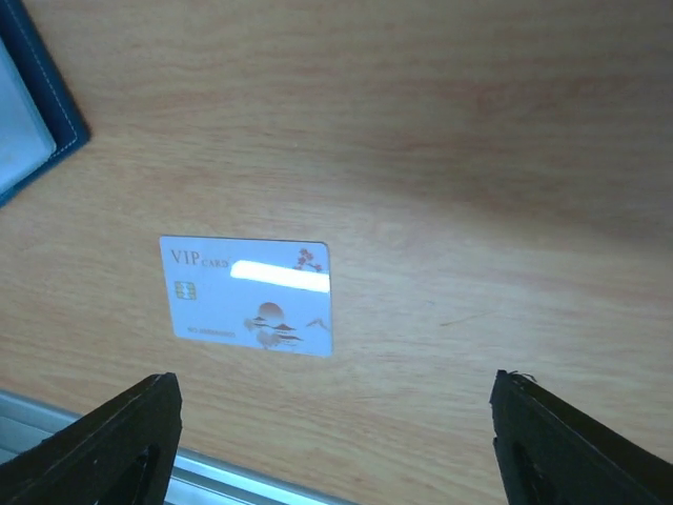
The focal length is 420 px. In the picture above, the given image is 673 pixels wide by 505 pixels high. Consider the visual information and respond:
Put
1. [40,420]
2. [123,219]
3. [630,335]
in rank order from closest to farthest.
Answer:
[630,335], [123,219], [40,420]

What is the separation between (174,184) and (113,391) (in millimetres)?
135

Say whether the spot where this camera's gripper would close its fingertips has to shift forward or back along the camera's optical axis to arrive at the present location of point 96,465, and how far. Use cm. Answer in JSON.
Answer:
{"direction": "back", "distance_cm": 3.3}

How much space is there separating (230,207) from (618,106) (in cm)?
14.9

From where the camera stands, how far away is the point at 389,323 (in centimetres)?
17.5

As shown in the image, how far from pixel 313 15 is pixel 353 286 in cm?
10.6

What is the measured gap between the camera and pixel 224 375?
21.0 centimetres

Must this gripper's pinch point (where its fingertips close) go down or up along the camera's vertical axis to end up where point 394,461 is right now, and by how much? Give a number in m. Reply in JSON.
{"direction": "down", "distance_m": 0.066}

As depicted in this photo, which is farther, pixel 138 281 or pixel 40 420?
pixel 40 420

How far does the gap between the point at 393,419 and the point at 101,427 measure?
145mm

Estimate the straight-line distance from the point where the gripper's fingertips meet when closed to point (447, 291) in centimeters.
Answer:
8.3

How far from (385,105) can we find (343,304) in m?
0.083

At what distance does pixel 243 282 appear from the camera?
191mm

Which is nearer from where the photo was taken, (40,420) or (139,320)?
(139,320)

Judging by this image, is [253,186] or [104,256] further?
[104,256]

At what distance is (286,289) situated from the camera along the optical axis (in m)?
0.185

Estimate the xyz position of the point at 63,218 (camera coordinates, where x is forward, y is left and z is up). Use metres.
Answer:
(0.214, 0.141, 0.016)

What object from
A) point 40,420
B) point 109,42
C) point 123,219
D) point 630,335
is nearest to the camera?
point 630,335

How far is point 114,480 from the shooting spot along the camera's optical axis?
6.7cm

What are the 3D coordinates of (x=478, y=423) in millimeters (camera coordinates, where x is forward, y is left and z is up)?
(175, -62, -74)

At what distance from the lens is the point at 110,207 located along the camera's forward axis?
202mm

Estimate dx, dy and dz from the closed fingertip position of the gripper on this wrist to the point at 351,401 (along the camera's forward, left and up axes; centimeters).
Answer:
(9.6, -0.8, -3.7)

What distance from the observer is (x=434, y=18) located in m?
0.139

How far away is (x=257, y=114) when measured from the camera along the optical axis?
6.59 inches

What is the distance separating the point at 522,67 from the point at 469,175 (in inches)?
1.51

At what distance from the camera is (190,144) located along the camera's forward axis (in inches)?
7.09

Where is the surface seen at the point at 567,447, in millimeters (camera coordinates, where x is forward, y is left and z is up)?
(64, -37, -31)
